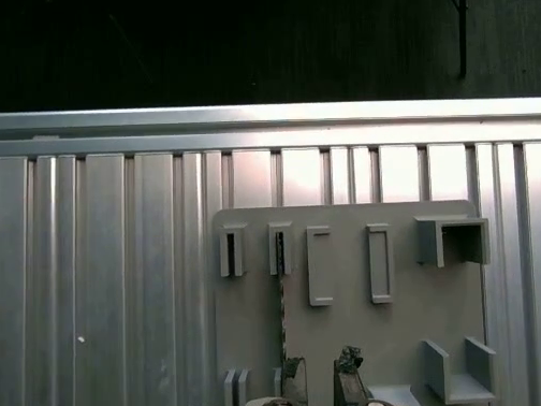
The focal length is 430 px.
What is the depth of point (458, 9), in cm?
109.8
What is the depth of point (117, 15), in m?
1.21
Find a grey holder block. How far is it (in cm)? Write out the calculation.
Location: (469, 387)
Opposite edges: (424, 373), (493, 369)
Apparent size = sqrt((493 - 424)^2 + (373 - 369)^2) = 69 px
Actual size: about 5.0 cm
Distance = focal length * actual size / apparent size = 430 * 5.0 / 69 = 31.2 cm
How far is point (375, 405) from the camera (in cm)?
11.6
